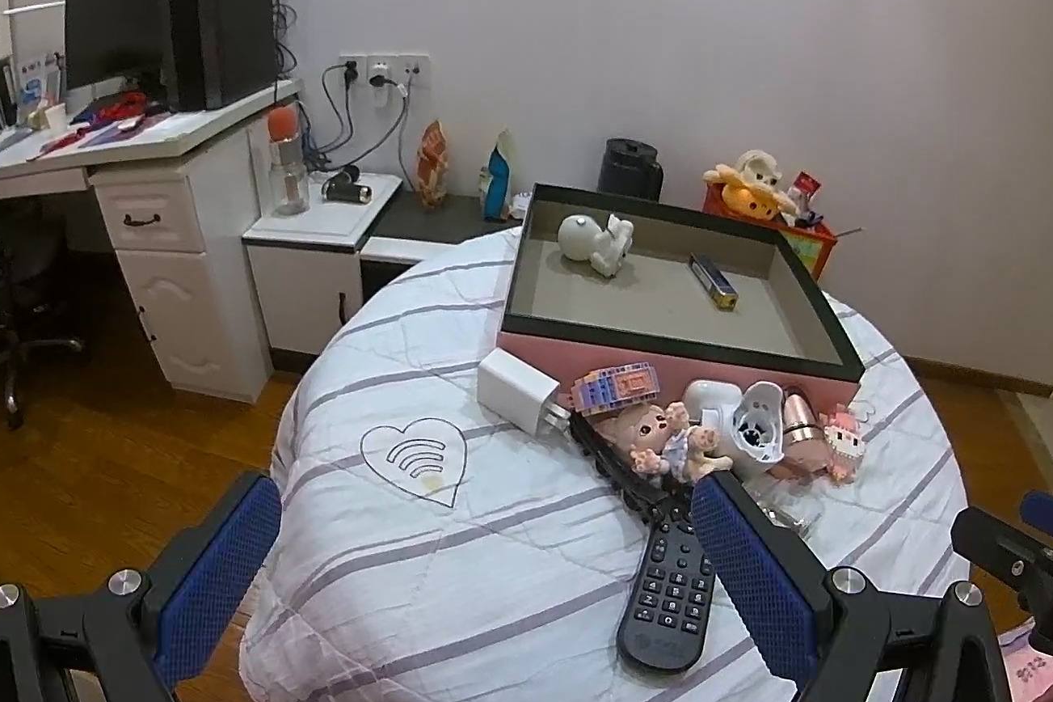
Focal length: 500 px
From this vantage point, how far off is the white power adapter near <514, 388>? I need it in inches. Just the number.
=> 12.1
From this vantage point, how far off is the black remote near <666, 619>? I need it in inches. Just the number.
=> 8.1
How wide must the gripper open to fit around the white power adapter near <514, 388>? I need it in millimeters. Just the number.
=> 39
